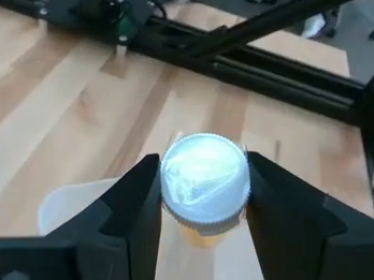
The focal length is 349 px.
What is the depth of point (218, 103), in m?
0.407
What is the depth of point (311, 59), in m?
0.528
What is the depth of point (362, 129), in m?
0.423
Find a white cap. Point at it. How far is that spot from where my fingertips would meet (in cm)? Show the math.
Where the fingertips would meet: at (200, 169), depth ~ 11.0 cm
White cap: at (205, 176), depth ~ 9.6 cm
Forward = object depth - fingertip depth = 9.6 - 11.0 = -1.4 cm
Right of the fingertips ~ 0.0 cm
Down from the fingertips ~ 0.0 cm
Distance = sqrt(forward**2 + right**2 + down**2) = sqrt((-1.4)**2 + 0.0**2 + 0.0**2) = 1.4 cm
